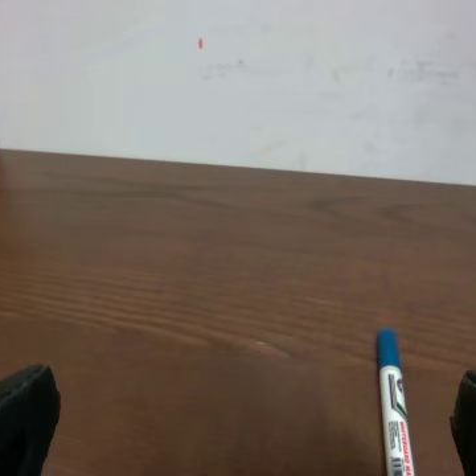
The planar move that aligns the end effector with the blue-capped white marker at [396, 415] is 8.8 cm to the right and 14.1 cm down.
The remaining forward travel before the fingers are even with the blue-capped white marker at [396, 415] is 11.7 cm.
